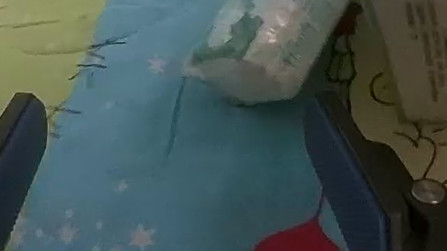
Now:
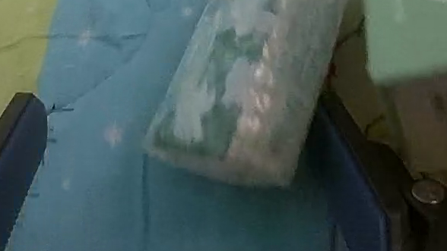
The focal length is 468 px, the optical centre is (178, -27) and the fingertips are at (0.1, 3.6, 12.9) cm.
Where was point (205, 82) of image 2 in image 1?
[238, 3]
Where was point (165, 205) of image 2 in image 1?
[192, 123]
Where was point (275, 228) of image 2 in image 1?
[281, 157]
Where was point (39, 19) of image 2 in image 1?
out of view
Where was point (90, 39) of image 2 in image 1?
out of view
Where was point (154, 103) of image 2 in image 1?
[197, 37]
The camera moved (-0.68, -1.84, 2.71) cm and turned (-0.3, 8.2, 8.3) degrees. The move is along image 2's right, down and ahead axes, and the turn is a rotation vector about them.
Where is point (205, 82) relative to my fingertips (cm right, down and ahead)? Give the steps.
Same point in image 1: (238, 3)
Lens distortion: small
Corrected for the turn = (238, 3) rotated by (0.3, -8.2, -8.3) degrees = (174, -4)
Parallax in y = -4 − 82 = -86 px
Pixels from centre = -4 − (-27) = 23 px
Depth = (focal length × move down − pixels from centre × move ahead) / parallax = (468 × (-1.84) − 23 × 2.71) / (-86) = (-861.12 − 62.33) / (-86) = -923.45 / (-86) = 10.7 cm
Right of the camera = (x − centre x) × depth / focal length = (205 − 178) × 10.7 / 468 = 0.6 cm
Down from the camera = (y − centre y) × depth / focal length = (82 − (-27)) × 10.7 / 468 = 2.5 cm
From the fingertips = (right, down, depth) − fingertips = (0.6, 2.5, 10.7) − (0.1, 3.6, 12.9) = (0.5, -1.1, -2.2) cm
Between the fingers? maybe
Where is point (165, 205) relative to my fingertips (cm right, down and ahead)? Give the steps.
Same point in image 1: (192, 123)
Lens distortion: too large to triangulate
Depth by eye ≈ 13.3 cm
Right of the camera ≈ -0.4 cm
Down from the camera ≈ 7.3 cm
From the fingertips = (right, down, depth) − fingertips = (-0.4, 7.3, 13.3) − (0.1, 3.6, 12.9) = (-0.5, 3.7, 0.4) cm
Between the fingers? no
